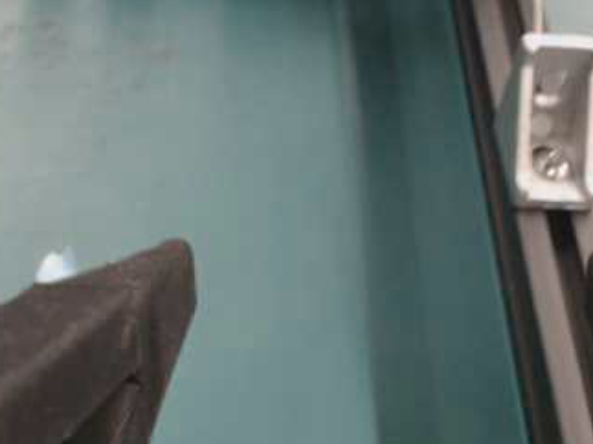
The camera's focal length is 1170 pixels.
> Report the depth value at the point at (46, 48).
0.331 m
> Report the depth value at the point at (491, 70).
0.290 m
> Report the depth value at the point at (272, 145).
0.314 m
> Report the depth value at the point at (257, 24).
0.349 m
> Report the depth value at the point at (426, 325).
0.278 m
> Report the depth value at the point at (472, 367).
0.270 m
